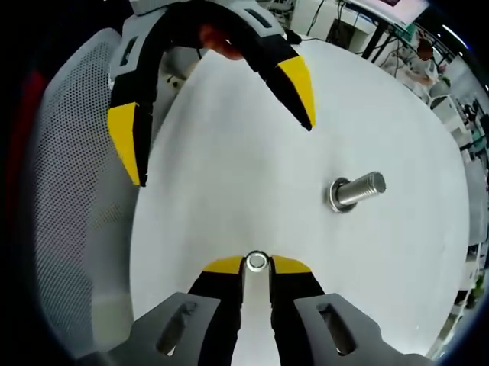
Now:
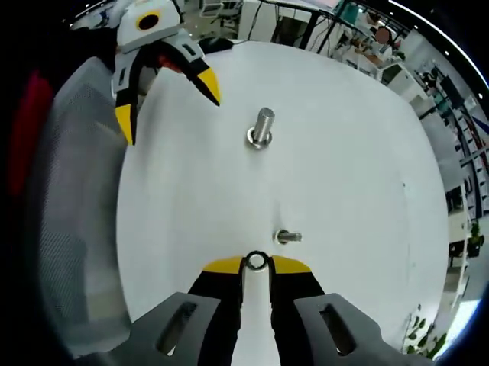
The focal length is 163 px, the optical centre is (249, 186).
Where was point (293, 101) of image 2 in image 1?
[376, 140]
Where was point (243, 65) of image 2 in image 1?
[317, 70]
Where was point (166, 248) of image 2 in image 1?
hidden
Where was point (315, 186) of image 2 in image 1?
[378, 262]
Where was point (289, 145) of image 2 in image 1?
[369, 207]
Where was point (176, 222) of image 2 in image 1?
hidden
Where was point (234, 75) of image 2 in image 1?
hidden
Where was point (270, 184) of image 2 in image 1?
[338, 261]
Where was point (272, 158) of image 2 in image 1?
[348, 226]
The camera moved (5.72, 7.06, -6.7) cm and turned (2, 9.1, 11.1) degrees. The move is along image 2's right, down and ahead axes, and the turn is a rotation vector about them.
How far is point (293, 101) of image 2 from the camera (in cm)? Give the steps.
Same point in image 1: (376, 140)
Lens distortion: too large to triangulate
Estimated depth ≈ 27.7 cm
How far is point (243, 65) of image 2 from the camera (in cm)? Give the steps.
Same point in image 1: (317, 70)
Lens distortion: too large to triangulate
Estimated depth ≈ 29.8 cm
